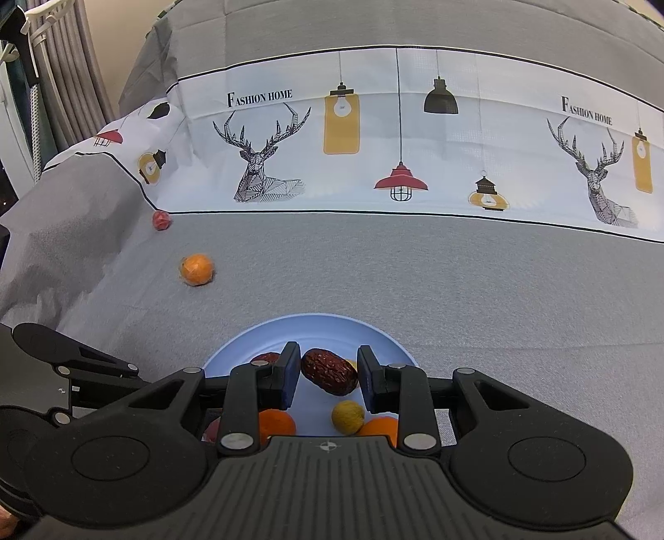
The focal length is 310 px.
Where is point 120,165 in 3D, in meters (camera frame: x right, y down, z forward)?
(-0.355, -0.191, 0.413)

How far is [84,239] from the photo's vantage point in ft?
1.159

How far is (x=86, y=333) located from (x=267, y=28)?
1.911ft

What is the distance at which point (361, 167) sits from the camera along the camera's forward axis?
1.570ft

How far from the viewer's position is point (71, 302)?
0.343 m

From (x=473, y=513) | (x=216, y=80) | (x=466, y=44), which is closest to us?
(x=473, y=513)

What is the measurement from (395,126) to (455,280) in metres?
0.288

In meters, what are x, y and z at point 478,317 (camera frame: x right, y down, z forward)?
(0.149, 0.039, 0.286)

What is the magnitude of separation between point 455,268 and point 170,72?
669 mm

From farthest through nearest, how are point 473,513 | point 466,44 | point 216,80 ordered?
point 216,80, point 466,44, point 473,513

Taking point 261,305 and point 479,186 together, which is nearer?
point 261,305

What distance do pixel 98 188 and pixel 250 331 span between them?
1.190 ft

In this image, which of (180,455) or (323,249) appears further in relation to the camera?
(323,249)

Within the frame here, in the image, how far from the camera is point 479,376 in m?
0.087

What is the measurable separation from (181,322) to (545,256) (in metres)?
0.454

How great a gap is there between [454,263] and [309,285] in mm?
171

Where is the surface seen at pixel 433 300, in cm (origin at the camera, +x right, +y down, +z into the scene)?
(10.8, 2.2, 31.1)

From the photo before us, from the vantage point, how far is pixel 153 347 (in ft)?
0.990

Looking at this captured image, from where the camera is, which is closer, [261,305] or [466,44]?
[261,305]

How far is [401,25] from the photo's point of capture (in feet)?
1.257

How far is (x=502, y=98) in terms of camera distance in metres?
0.397

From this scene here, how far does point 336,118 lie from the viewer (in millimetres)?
481

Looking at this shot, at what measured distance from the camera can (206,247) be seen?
1.377ft
